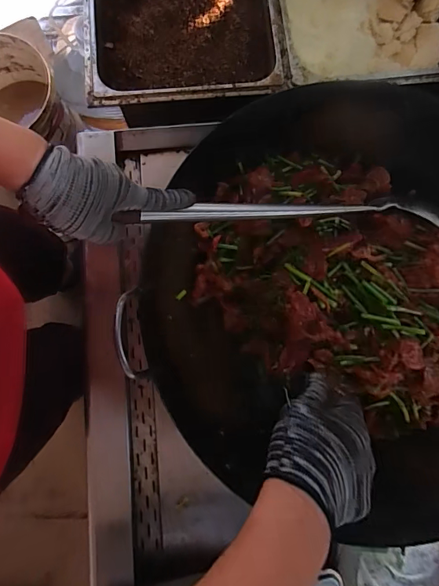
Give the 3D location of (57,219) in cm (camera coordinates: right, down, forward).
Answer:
(-13.9, -6.5, 34.2)

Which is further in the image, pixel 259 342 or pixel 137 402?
pixel 137 402

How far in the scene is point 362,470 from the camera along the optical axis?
393 mm

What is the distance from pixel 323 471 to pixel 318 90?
0.39m

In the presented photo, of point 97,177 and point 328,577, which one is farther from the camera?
point 328,577

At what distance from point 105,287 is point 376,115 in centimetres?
60.9

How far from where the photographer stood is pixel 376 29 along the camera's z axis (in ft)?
2.26

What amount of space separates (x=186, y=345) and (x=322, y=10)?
62.0 centimetres

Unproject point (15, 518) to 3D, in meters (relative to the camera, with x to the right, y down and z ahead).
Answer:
(-0.524, 0.542, 1.196)

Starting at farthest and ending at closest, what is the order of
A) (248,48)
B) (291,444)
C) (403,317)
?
(248,48) > (403,317) > (291,444)

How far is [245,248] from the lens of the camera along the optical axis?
55.2 centimetres

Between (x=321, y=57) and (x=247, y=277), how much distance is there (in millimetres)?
440

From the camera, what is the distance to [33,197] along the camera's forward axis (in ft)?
1.07

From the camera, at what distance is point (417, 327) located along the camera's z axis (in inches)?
18.40

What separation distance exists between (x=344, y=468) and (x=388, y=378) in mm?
135

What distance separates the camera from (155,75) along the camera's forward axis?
0.63 m

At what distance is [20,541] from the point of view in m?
1.23

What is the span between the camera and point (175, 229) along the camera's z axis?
49.2 cm

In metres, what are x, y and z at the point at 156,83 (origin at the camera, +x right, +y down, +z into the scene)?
(-0.106, -0.357, 0.637)

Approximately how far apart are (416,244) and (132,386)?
419mm

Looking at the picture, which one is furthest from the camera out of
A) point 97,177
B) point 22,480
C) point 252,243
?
point 22,480

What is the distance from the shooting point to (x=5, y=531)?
1.21 metres

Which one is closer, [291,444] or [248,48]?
[291,444]
